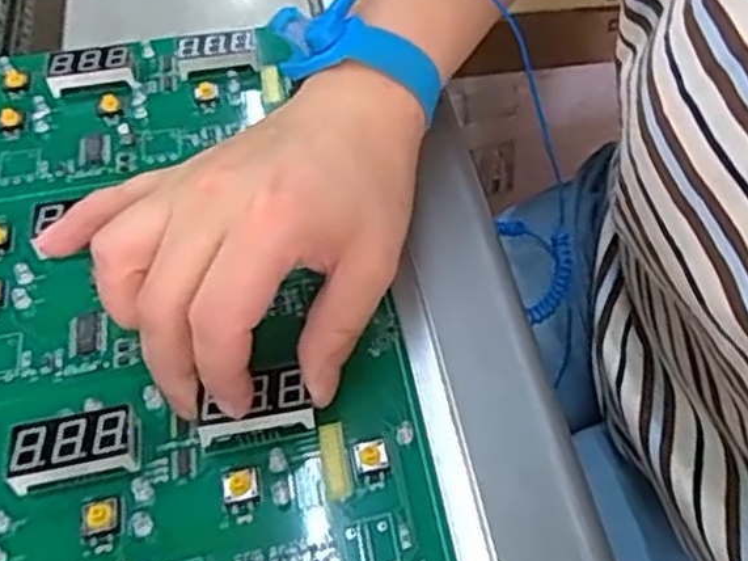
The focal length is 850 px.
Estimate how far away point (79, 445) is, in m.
0.279
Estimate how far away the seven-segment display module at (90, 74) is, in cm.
41.1
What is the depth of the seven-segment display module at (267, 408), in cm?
29.3
